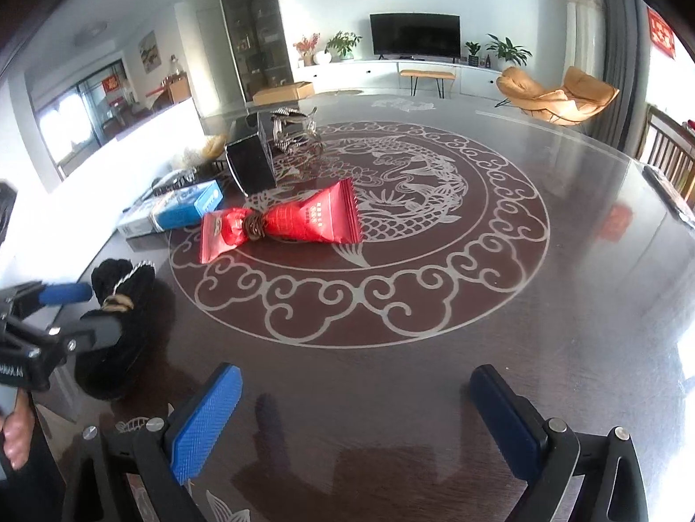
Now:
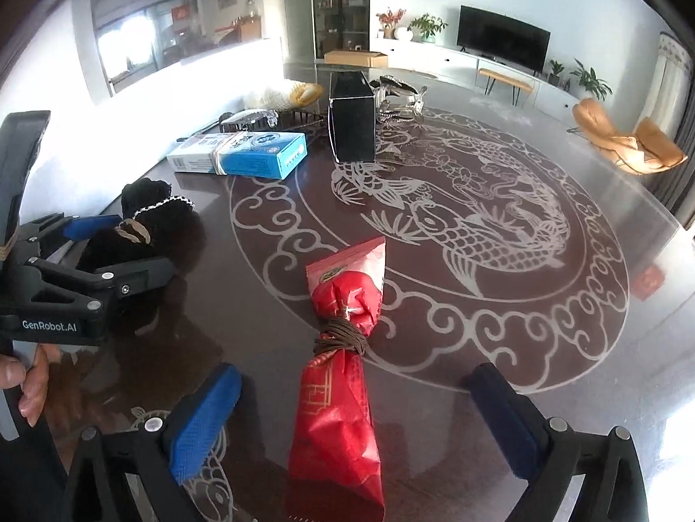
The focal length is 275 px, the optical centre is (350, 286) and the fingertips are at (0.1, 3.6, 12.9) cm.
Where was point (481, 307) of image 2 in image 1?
[369, 275]
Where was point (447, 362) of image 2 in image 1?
[339, 326]
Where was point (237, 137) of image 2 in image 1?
[166, 197]
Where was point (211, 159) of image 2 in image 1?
[149, 221]
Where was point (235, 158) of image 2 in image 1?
[166, 215]
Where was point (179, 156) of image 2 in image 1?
[126, 224]
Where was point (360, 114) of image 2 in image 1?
[253, 151]
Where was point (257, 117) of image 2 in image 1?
[177, 176]
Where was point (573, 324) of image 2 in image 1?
[475, 265]
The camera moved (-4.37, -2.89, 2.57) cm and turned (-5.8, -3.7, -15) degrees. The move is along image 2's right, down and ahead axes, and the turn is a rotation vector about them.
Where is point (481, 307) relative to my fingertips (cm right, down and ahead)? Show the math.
In image 1: (369, 275)
Lens distortion: too large to triangulate
Depth ≈ 13.1 cm
Right of the camera ≈ 6.8 cm
Down from the camera ≈ 1.1 cm
From the fingertips = (right, down, depth) - fingertips = (6.8, 1.1, 13.1) - (0.1, 3.6, 12.9) = (6.7, -2.5, 0.2) cm
Would the fingertips close on that exact spot? no
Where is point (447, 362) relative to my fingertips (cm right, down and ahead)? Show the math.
In image 1: (339, 326)
Lens distortion: small
Without the rotation = (339, 326) rotated by (5.8, 3.7, 15) degrees = (350, 296)
Shift in x = 350 - 447 = -97 px
Pixels from centre = 350 - 350 = 0 px
Depth = (focal length * move right - pixels from centre * move ahead) / shift = (275 * (-4.37) - 0 * 2.57) / (-97) = (-1201.75 - 0) / (-97) = -1201.75 / (-97) = 12.4 cm
Right of the camera ≈ 4.7 cm
Down from the camera ≈ 3.7 cm
From the fingertips = (right, down, depth) - fingertips = (4.7, 3.7, 12.4) - (0.1, 3.6, 12.9) = (4.6, 0.1, -0.5) cm
Would the fingertips close on that exact spot? maybe
